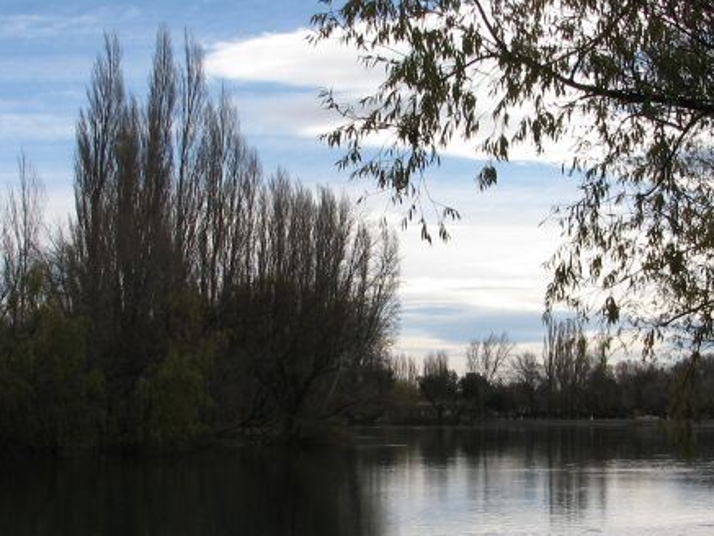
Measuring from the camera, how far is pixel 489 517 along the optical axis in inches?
836

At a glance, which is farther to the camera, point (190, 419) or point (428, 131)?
point (190, 419)

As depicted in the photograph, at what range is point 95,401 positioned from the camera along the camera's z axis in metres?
41.1

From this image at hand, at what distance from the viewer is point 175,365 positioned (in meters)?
41.7

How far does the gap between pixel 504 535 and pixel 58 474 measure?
1767cm

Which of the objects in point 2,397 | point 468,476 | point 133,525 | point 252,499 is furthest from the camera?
point 2,397

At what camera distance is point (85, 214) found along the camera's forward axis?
147 ft

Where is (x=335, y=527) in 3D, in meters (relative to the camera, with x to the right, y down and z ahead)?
(-0.35, 4.29, 20.13)

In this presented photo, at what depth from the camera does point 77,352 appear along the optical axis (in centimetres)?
4028

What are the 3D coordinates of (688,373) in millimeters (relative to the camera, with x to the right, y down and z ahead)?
(2151, 684, 7883)

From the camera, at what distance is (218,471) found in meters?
33.9

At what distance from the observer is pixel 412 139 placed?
7215 millimetres

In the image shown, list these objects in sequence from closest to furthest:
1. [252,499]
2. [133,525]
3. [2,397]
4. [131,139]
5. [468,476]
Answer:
[133,525] → [252,499] → [468,476] → [2,397] → [131,139]

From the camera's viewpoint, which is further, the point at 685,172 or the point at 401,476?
the point at 401,476

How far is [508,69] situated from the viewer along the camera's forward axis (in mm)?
7389

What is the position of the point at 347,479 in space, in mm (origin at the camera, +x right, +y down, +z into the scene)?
(-247, 5334, 30669)

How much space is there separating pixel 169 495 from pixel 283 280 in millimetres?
24064

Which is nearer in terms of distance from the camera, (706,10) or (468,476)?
(706,10)

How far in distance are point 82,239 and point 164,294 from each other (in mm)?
3660

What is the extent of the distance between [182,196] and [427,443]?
15.0 m

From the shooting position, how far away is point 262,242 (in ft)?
164

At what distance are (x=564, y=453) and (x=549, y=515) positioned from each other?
2188 centimetres

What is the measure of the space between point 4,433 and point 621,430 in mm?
38460
